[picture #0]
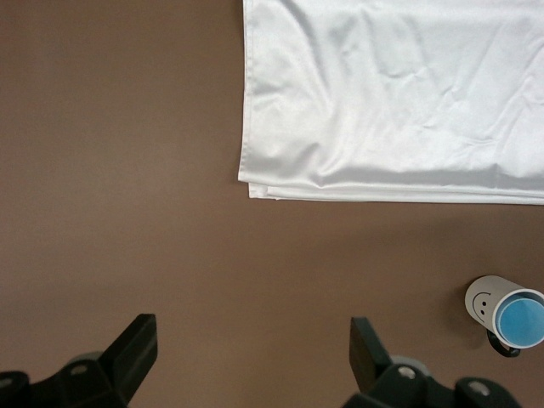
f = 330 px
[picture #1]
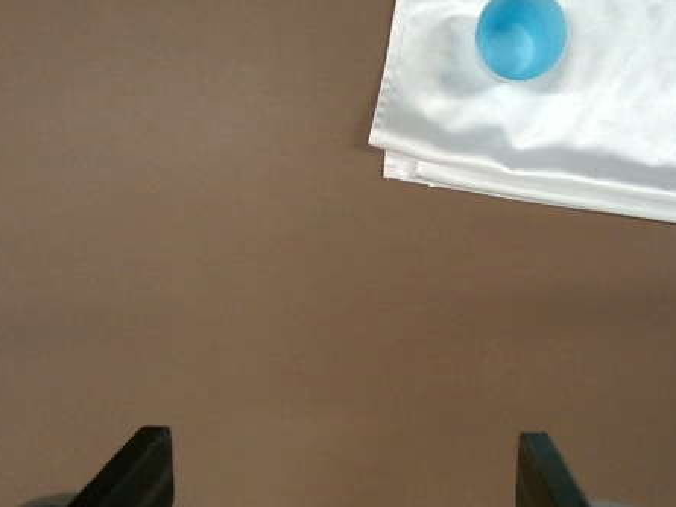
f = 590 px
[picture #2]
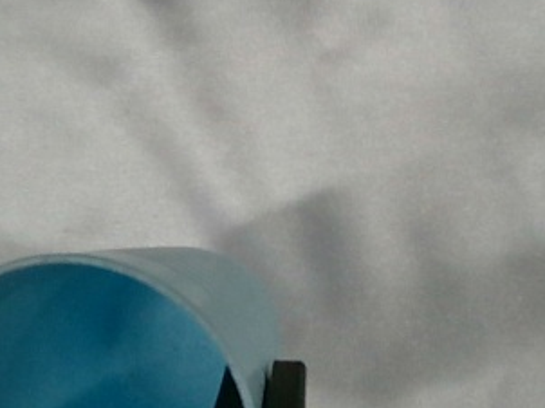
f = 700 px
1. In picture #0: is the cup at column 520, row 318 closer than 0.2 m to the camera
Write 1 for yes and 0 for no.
0
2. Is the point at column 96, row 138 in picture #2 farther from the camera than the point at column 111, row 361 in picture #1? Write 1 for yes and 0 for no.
0
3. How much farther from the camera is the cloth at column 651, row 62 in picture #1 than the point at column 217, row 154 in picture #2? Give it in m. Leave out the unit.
0.272
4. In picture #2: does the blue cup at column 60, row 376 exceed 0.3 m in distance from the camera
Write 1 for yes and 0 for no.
0
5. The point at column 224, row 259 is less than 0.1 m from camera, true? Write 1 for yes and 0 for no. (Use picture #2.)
0
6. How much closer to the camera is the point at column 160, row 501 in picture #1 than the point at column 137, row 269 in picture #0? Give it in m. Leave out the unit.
0.429
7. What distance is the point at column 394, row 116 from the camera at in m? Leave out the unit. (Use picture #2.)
0.249
